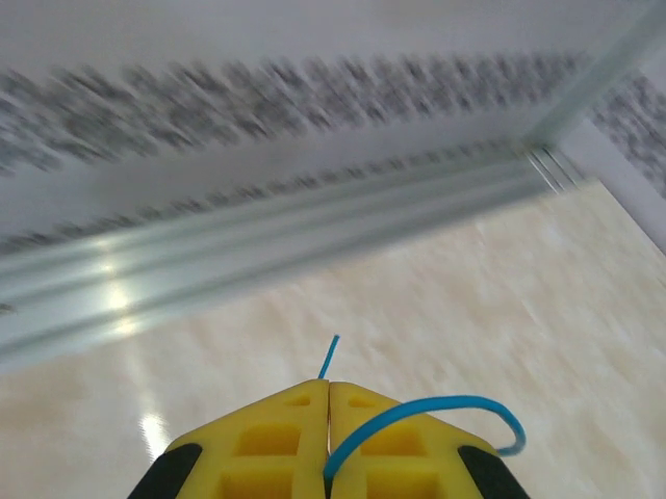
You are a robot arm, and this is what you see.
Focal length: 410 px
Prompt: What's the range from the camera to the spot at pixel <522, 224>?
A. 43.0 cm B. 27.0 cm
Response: A

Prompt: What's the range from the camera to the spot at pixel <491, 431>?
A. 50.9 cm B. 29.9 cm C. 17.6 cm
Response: B

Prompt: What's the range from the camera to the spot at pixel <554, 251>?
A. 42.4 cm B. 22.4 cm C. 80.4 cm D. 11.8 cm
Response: A

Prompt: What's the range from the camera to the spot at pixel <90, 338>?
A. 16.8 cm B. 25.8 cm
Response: B

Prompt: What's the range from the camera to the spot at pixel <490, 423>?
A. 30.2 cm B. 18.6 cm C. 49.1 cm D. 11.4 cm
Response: A

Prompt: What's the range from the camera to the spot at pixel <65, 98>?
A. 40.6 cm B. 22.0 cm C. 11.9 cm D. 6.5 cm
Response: B

